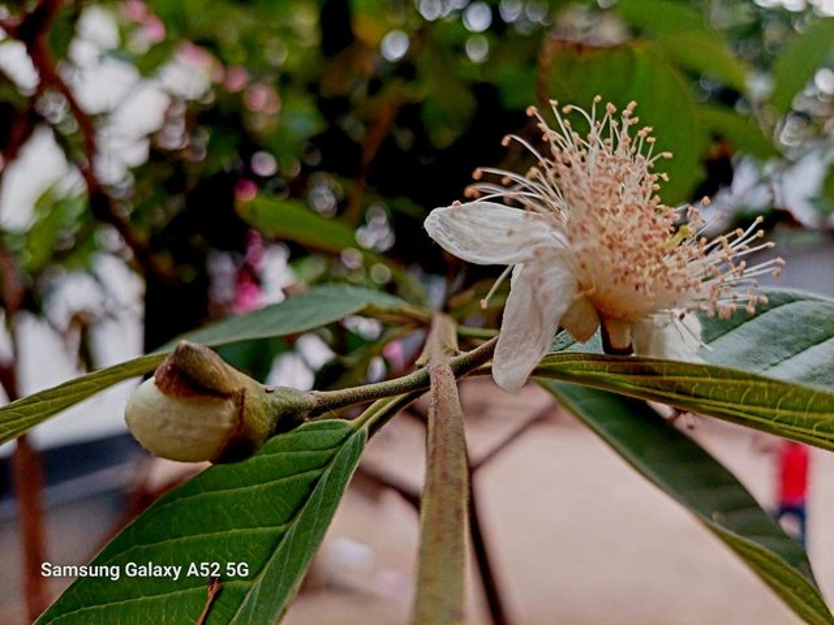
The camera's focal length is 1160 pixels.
Q1. need width of the guava flower at <597, 246>
(Unit: millimeters) A rough figure will do. Number only.
A1. 32

Q2. I'd like to know the width of the flower bud at <207, 409>. (Unit: millimeters) A rough figure will do. Number only.
A2. 10

Q3. How far back from the lens is the guava flower at <597, 246> (millimeters)? A rough figure will do. Number only.
A3. 118

Q4. Looking at this photo, what's the depth of the white petal at <491, 233> (millimeters)? A rough figure will do. Number only.
A4. 118

